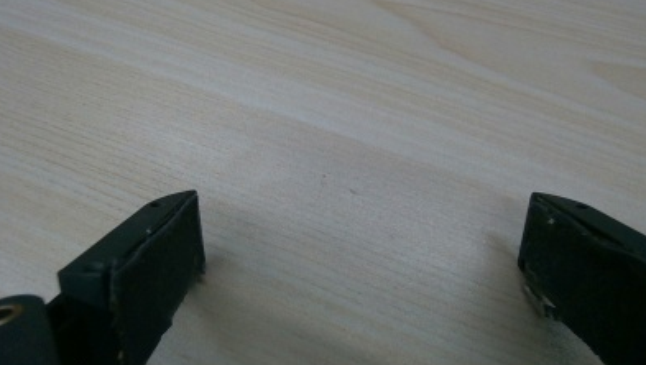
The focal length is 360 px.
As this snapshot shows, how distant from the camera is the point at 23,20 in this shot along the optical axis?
0.496 ft

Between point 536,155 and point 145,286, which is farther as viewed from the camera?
point 536,155

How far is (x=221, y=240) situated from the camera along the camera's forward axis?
0.107 metres

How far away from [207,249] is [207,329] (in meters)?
0.022

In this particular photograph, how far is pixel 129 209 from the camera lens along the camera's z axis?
0.112 m

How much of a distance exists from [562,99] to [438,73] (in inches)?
1.82

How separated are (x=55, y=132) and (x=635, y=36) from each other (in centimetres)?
22.4

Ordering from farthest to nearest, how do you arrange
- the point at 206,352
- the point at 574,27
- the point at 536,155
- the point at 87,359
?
the point at 574,27 → the point at 536,155 → the point at 206,352 → the point at 87,359

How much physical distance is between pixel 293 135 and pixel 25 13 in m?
0.131

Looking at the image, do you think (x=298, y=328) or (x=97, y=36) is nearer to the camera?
(x=298, y=328)

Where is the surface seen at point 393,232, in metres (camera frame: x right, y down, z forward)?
(0.021, 0.015, 0.107)

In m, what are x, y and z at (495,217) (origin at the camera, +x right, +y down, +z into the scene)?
(0.053, 0.011, 0.109)

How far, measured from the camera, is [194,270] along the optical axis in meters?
0.089

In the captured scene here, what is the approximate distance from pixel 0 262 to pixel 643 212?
19.4cm

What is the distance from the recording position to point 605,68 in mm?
135

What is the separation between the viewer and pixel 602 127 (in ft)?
0.403

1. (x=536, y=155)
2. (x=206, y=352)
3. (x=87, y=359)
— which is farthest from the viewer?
(x=536, y=155)

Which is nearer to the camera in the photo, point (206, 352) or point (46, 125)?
point (206, 352)

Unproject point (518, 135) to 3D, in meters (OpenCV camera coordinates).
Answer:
(0.068, -0.016, 0.122)

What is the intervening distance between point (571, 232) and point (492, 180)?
0.151 ft

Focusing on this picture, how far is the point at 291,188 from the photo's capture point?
4.49 inches

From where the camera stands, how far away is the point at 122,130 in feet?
0.409

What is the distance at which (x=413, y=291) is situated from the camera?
0.099m
